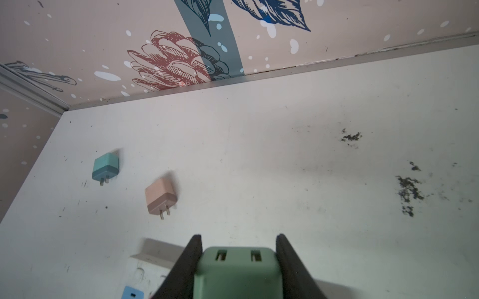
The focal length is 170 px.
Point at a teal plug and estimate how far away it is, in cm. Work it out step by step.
Position in the image: (105, 166)
Opposite edges: (105, 154), (105, 182)
Span in the image = 182 - 154 = 28 px
Physical span ~ 5.6 cm
Distance from the camera = focal length * physical span / span in the image = 170 * 5.6 / 28 = 34.0 cm
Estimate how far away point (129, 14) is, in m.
0.317
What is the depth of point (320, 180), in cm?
24.6
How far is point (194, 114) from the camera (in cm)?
36.9
